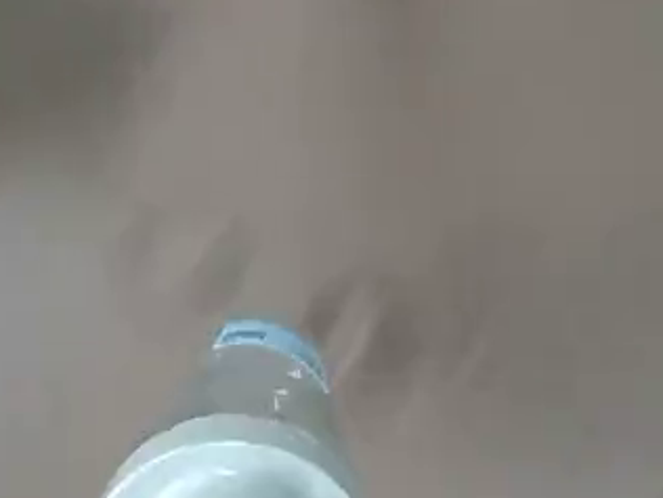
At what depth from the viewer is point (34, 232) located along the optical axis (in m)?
0.428

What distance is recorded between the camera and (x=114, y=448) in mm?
428

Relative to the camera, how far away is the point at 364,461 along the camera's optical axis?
437 millimetres

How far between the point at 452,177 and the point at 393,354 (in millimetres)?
99

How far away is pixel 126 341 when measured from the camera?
43.0 centimetres

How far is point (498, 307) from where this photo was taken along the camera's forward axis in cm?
44.2

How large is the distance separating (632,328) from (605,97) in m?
0.124

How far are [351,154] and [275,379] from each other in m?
0.222

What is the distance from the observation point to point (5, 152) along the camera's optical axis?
428mm

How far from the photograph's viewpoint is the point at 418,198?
1.445 feet

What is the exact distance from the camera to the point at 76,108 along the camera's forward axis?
16.93 inches

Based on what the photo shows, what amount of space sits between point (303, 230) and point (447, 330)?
0.311 ft

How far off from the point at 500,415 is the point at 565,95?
0.174 meters

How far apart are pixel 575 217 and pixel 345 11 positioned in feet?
0.538

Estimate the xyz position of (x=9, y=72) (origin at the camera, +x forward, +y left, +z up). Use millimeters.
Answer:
(428, 171, 93)

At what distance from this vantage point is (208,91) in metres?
0.434

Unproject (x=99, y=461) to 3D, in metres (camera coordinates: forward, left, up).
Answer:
(0.428, 0.126, -0.116)

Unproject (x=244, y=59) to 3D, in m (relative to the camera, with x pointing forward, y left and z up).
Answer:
(0.436, 0.046, 0.099)
